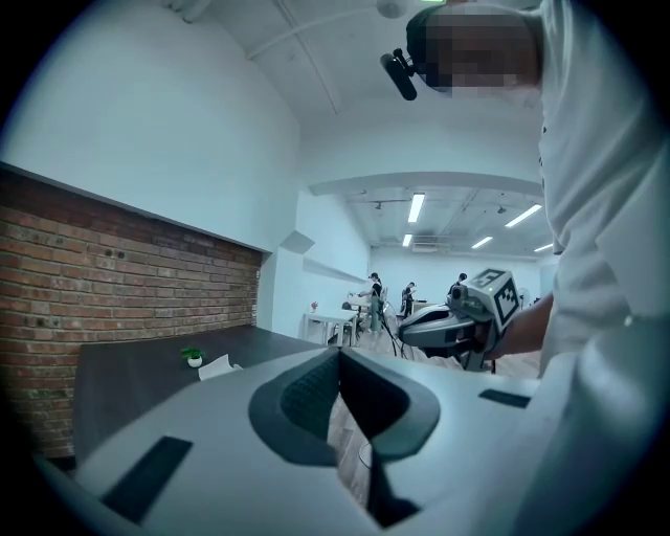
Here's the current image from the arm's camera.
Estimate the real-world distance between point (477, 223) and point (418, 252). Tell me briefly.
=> Around 1.98 meters, point to point.
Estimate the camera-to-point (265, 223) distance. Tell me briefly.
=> 1.23 meters or so.
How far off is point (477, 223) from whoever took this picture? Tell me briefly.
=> The camera is 3.43 meters from point (477, 223).
